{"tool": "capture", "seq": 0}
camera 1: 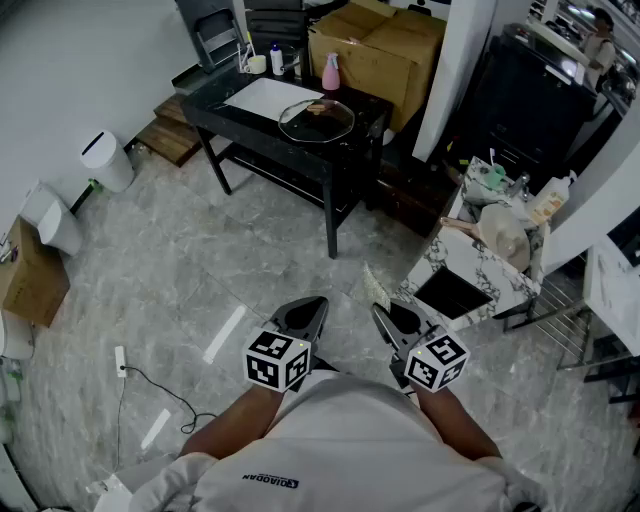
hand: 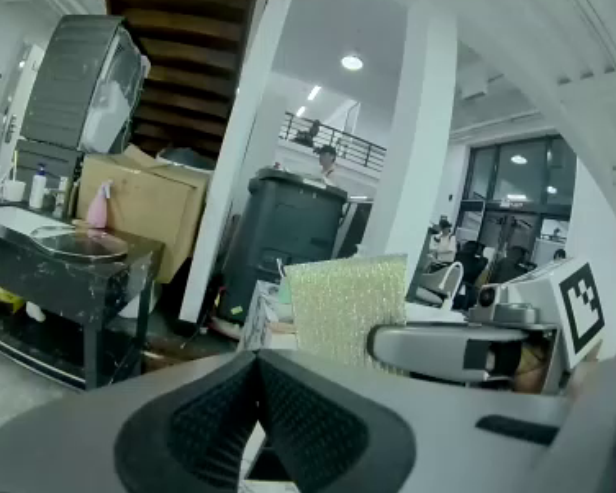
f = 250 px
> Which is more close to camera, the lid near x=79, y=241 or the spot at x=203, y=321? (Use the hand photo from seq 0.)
The lid near x=79, y=241.
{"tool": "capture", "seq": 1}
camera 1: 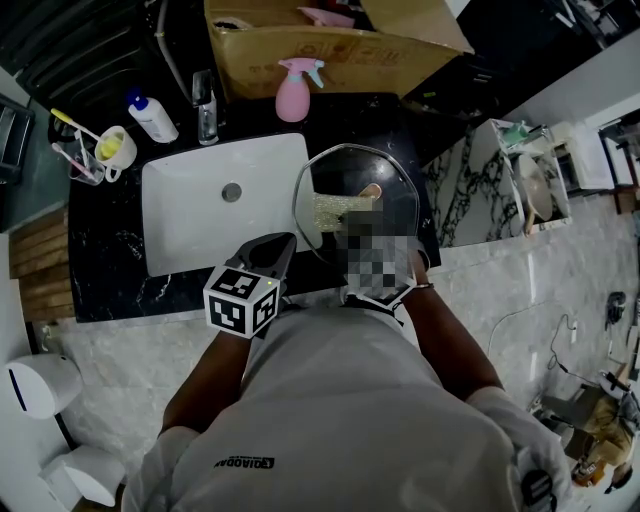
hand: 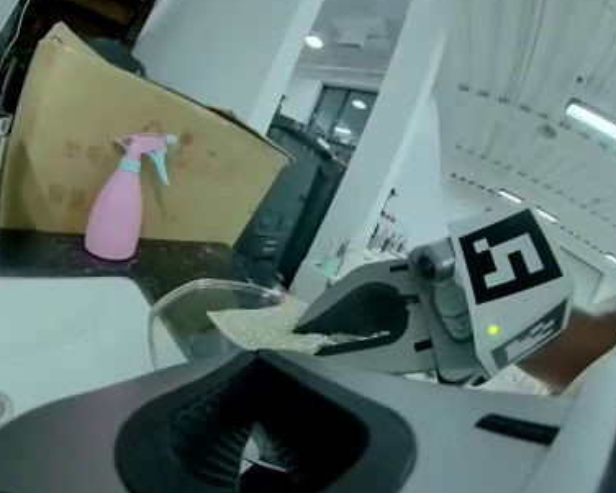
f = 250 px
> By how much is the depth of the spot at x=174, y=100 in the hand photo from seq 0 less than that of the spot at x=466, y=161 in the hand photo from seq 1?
6.7 ft.
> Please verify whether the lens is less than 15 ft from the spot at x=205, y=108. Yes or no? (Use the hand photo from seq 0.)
Yes.
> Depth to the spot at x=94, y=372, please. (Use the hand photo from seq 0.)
~1.6 ft.
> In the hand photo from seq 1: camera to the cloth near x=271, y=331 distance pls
~0.6 ft.
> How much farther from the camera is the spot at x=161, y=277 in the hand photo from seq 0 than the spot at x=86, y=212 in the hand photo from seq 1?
2.2 ft.
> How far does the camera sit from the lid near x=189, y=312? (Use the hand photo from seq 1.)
~1.0 ft.
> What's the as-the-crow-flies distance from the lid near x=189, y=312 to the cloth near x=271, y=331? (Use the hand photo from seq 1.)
~0.5 ft.
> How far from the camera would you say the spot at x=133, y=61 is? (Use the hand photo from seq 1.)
~2.6 ft.
